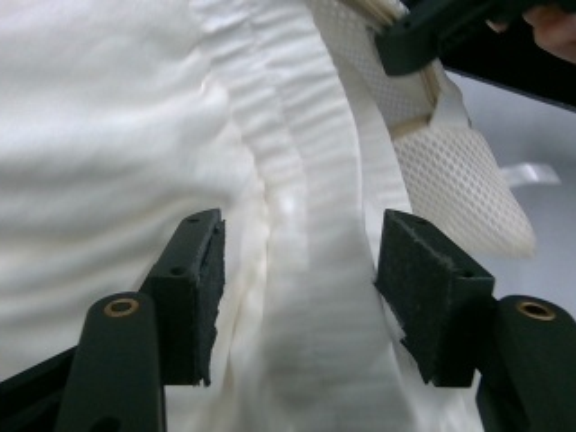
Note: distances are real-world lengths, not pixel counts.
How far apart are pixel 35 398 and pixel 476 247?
0.661 feet

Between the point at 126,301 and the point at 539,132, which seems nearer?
the point at 126,301

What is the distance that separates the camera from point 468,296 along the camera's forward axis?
70 millimetres

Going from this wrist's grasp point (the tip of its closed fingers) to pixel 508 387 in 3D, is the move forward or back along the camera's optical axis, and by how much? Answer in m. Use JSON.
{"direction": "back", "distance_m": 0.051}

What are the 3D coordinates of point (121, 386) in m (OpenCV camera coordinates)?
(-0.022, 0.023, 0.051)

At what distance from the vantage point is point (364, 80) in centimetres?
19.0

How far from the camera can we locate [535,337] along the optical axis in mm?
60

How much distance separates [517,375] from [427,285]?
0.02 meters

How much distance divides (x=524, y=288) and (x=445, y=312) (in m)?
0.20

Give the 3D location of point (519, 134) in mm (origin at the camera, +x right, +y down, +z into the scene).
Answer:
(178, -63, 309)

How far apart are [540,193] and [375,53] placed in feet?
0.59

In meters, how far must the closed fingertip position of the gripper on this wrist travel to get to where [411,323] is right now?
0.04

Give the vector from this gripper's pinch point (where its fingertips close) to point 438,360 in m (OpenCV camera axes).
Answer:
(0.023, 0.020, -0.040)

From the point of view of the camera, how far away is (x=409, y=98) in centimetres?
19.2

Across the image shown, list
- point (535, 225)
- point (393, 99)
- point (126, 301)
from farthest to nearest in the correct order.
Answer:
point (535, 225) > point (393, 99) > point (126, 301)

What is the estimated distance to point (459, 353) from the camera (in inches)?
2.87

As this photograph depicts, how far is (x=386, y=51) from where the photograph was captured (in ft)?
0.51

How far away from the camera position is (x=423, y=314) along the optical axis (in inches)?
3.12

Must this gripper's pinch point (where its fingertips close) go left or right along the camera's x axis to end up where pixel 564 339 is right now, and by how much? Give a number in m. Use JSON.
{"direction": "right", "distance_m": 0.037}

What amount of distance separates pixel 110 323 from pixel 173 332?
14 millimetres

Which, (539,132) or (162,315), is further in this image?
(539,132)

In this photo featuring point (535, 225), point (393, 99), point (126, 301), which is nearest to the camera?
point (126, 301)

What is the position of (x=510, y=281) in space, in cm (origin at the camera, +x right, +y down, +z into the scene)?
(13.0, 3.9, 23.6)

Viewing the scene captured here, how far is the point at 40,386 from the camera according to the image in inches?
2.33

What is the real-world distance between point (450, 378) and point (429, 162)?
142 mm

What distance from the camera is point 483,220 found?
0.653 ft

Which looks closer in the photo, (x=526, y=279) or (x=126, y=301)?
(x=126, y=301)
